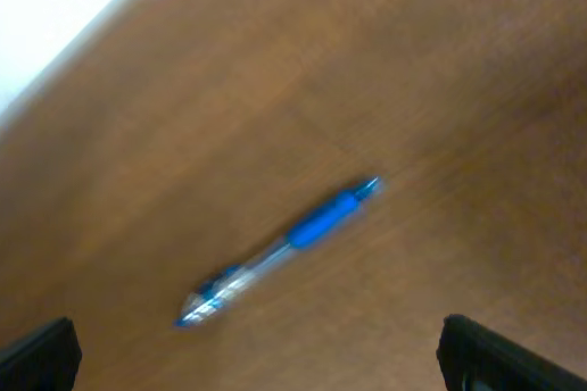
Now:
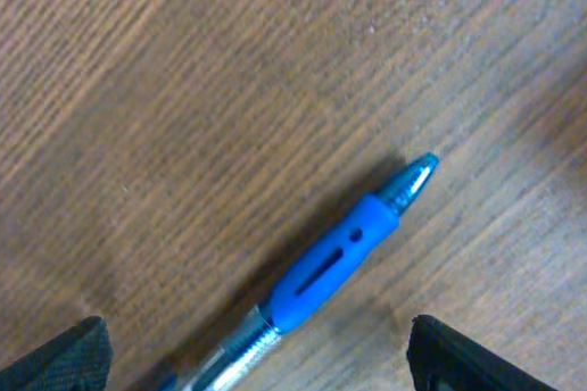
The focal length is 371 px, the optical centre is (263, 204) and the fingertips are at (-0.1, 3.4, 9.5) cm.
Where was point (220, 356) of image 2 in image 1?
[260, 255]
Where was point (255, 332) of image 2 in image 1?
[278, 246]
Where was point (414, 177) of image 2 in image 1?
[370, 186]
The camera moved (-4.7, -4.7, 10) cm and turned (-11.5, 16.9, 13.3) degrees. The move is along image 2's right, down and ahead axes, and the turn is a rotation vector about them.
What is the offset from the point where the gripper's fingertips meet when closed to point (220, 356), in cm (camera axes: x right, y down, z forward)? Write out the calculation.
In image 1: (260, 255)
Lens distortion: small
Without the rotation = (260, 255) rotated by (11.5, -16.9, -13.3) degrees = (152, 193)
Parallax in y = 193 - 356 = -163 px
Pixels from centre = 193 - 204 = -11 px
Depth = (focal length * move down - pixels from centre * move ahead) / parallax = (371 * (-4.7) - (-11) * 10) / (-163) = (-1743.7 - (-110)) / (-163) = -1633.7 / (-163) = 10.0 cm
Right of the camera = (x - centre x) * depth / focal length = (220 - 263) * 10.0 / 371 = -1.2 cm
Down from the camera = (y - centre y) * depth / focal length = (356 - 204) * 10.0 / 371 = 4.1 cm
From the fingertips = (right, down, depth) - fingertips = (-1.2, 4.1, 10.0) - (-0.1, 3.4, 9.5) = (-1.1, 0.7, 0.5) cm
Between the fingers? yes
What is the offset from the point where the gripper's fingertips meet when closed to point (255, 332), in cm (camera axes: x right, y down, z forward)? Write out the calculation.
In image 1: (278, 246)
Lens distortion: small
Without the rotation = (278, 246) rotated by (11.5, -16.9, -13.3) degrees = (168, 180)
Parallax in y = 180 - 332 = -152 px
Pixels from centre = 180 - 204 = -24 px
Depth = (focal length * move down - pixels from centre * move ahead) / parallax = (371 * (-4.7) - (-24) * 10) / (-152) = (-1743.7 - (-240)) / (-152) = -1503.7 / (-152) = 9.9 cm
Right of the camera = (x - centre x) * depth / focal length = (255 - 263) * 9.9 / 371 = -0.2 cm
Down from the camera = (y - centre y) * depth / focal length = (332 - 204) * 9.9 / 371 = 3.4 cm
From the fingertips = (right, down, depth) - fingertips = (-0.2, 3.4, 9.9) - (-0.1, 3.4, 9.5) = (-0.1, 0.0, 0.4) cm
Between the fingers? yes
